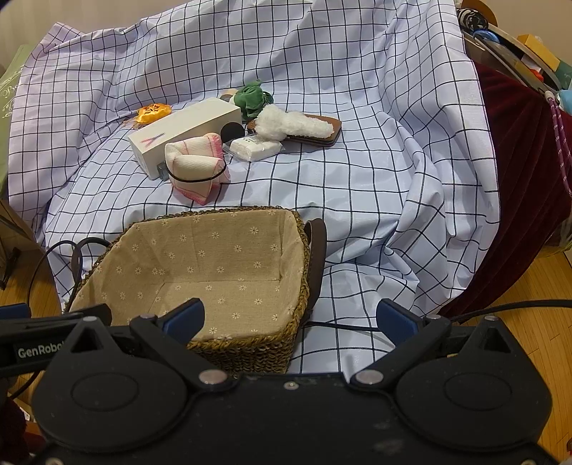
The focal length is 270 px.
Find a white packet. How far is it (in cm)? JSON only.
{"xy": [256, 148], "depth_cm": 35.3}
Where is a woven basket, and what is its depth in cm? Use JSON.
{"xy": [250, 352], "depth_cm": 17.7}
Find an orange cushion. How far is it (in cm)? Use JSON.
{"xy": [152, 111], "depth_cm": 45.1}
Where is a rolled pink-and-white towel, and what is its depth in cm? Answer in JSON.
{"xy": [196, 166], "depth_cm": 28.1}
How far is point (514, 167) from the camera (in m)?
0.24
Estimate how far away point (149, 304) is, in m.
0.30
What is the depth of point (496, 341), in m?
0.07
